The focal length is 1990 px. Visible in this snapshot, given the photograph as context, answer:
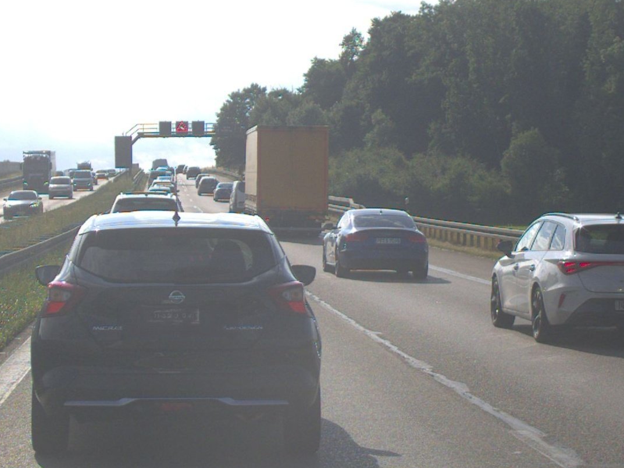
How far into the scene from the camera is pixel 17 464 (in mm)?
11705

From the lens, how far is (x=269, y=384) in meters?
11.4

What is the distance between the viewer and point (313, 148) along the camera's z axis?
232 feet

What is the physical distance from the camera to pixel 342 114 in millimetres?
70697

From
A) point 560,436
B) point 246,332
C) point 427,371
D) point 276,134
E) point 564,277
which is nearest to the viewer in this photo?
point 246,332

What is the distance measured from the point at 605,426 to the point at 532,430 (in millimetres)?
600

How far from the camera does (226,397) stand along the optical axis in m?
11.3

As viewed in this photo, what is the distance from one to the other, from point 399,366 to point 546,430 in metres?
5.24

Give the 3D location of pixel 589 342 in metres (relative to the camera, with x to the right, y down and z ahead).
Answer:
(3.09, 1.20, 22.35)

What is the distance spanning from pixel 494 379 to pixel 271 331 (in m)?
6.35

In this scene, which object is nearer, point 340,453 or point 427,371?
point 340,453

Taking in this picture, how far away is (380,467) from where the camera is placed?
457 inches

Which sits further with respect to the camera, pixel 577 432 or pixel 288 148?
pixel 288 148

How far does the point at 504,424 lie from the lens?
14044 millimetres

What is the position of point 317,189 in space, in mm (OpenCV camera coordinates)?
(187, -1569, 70819)

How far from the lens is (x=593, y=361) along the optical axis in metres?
19.8

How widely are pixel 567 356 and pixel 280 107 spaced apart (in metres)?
50.6

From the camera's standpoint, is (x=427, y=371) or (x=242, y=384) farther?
(x=427, y=371)

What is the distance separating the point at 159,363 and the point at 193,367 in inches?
9.8

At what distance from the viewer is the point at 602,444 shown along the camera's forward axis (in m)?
13.0

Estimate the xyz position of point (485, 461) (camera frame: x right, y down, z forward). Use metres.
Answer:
(1.04, 1.35, 11.96)

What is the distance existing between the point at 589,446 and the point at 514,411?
2160 millimetres

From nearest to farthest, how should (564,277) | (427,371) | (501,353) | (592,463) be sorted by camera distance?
(592,463) < (427,371) < (501,353) < (564,277)
